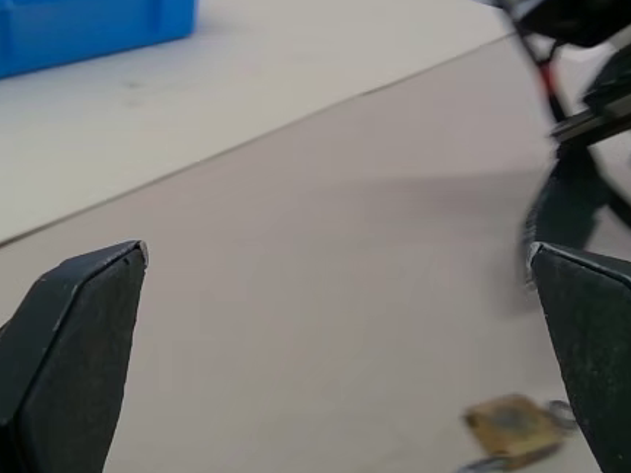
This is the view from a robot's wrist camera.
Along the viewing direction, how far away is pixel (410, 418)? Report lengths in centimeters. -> 19.4 cm
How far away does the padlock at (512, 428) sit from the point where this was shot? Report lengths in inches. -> 7.7 in
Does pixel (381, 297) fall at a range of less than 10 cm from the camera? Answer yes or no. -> No
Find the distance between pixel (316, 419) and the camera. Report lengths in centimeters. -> 18.7 cm
